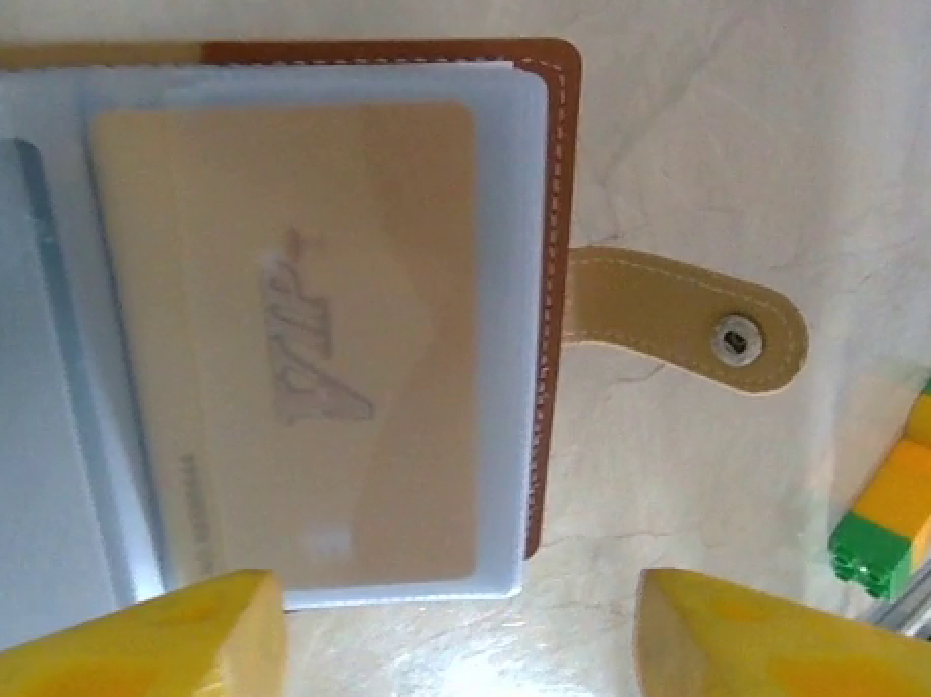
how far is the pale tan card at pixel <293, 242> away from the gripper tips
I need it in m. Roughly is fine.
About 0.06 m.
